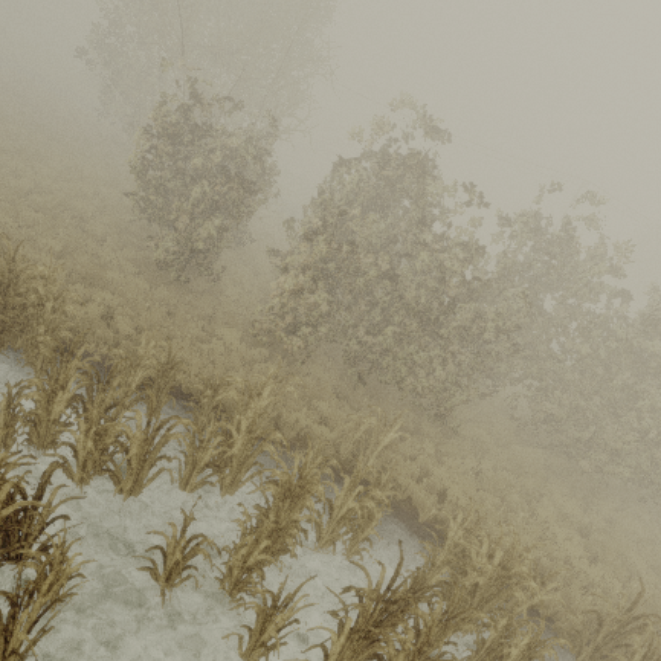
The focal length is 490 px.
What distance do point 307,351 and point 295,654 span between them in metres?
7.11

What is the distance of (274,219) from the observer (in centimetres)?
2883

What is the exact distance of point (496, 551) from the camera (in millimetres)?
6673

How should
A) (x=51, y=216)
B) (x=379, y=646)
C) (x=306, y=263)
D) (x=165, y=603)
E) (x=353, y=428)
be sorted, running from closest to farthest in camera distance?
(x=379, y=646), (x=165, y=603), (x=353, y=428), (x=306, y=263), (x=51, y=216)

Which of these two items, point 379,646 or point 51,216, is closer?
point 379,646

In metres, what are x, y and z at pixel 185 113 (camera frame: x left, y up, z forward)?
(3.89, 5.80, 13.31)

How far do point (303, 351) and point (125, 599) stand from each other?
737 cm

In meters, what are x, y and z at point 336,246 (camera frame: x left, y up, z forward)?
(-0.15, 1.99, 11.73)

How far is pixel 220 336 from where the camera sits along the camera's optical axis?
1154cm

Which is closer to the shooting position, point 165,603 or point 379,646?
point 379,646

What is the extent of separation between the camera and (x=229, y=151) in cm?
1510

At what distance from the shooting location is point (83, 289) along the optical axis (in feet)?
37.4

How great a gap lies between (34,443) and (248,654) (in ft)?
13.3

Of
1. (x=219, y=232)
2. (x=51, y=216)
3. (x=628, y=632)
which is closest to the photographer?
(x=628, y=632)

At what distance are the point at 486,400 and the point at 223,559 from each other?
1117cm

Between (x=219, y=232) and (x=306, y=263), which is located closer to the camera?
(x=306, y=263)

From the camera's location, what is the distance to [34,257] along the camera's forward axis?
11.0m

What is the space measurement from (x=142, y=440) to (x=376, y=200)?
9594mm

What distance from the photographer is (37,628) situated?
507 centimetres

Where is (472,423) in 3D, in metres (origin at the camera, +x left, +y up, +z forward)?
(-4.07, -2.69, 13.92)

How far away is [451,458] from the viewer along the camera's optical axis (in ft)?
35.1
